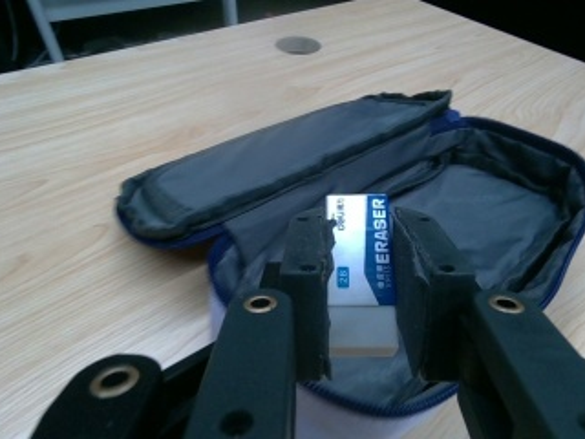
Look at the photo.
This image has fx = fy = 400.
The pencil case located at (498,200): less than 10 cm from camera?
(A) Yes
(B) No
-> B
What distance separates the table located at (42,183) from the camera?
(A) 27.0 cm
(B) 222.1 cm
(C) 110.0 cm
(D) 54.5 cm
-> A
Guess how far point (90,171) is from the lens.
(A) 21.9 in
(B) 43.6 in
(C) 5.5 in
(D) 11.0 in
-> D
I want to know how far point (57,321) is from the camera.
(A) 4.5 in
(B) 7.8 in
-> B
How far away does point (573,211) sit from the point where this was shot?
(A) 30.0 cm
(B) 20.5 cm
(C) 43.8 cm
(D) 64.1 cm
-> B
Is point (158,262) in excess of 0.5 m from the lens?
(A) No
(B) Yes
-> A
